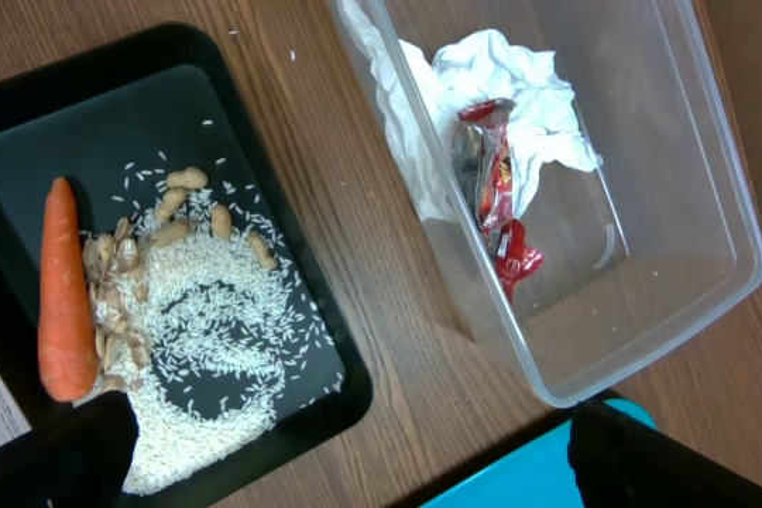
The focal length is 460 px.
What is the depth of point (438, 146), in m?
0.246
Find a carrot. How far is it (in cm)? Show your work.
Location: (68, 360)
Edge pixels: (67, 184), (67, 400)
Apparent size = 400 − 184 = 216 px
True size ≈ 13.1 cm
Distance from the camera = focal length × true size / apparent size = 460 × 13.1 / 216 = 27.9 cm
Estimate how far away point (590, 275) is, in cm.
38.5
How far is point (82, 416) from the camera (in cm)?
7.9
